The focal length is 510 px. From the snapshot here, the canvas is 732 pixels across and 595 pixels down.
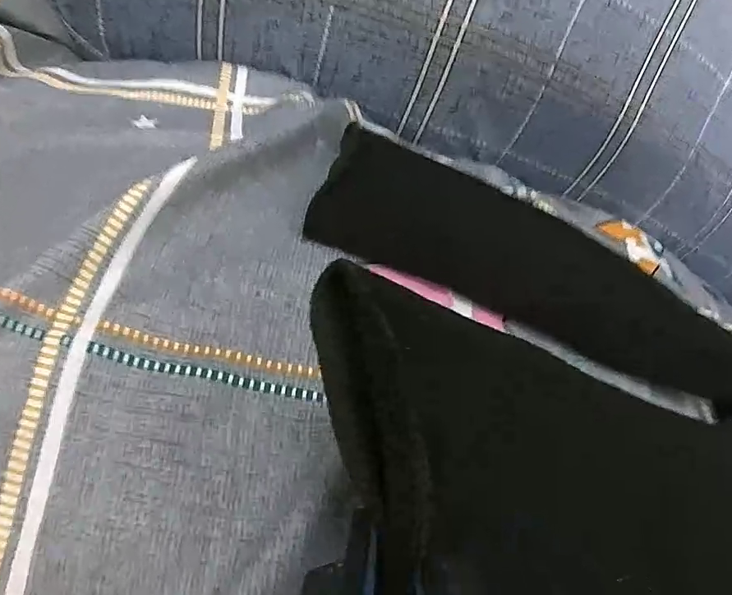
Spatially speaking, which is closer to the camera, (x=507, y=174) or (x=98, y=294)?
(x=98, y=294)

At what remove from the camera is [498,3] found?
30.2 centimetres

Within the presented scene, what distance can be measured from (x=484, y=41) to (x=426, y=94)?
0.057 m

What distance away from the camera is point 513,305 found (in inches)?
10.56

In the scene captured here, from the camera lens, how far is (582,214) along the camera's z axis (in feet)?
1.340

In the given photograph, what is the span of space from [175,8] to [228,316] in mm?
220

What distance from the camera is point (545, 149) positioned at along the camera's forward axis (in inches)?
14.61

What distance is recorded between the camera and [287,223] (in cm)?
28.0

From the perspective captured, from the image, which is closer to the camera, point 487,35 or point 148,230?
point 148,230

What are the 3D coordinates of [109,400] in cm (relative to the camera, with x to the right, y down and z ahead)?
(-10.0, 3.6, 17.5)

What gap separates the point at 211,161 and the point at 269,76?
8.4cm

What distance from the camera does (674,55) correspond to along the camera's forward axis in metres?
0.326

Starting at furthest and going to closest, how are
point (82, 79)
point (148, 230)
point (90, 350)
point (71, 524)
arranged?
point (82, 79) > point (148, 230) > point (90, 350) > point (71, 524)

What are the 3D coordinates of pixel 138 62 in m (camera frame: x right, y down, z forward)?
(-0.155, -0.169, 0.299)

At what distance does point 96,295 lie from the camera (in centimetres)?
20.0

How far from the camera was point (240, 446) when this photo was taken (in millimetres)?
185

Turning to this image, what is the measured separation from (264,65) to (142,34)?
89 millimetres
